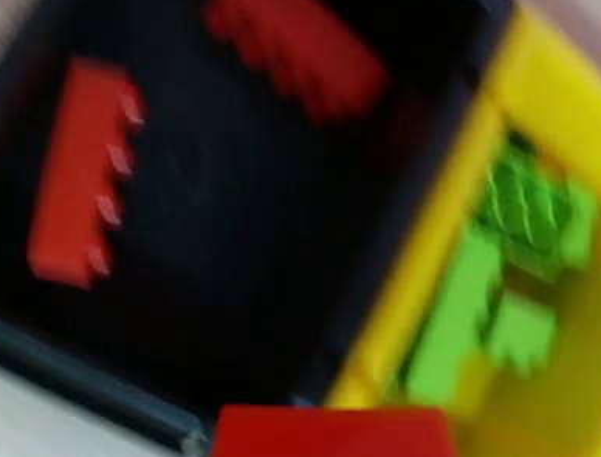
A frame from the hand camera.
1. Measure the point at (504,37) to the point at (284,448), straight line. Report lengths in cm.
15cm
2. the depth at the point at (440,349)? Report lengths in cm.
23cm
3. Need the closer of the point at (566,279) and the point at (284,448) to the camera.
the point at (284,448)
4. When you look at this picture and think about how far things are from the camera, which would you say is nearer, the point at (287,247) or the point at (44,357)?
the point at (44,357)
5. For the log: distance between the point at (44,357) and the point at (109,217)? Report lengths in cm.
5cm
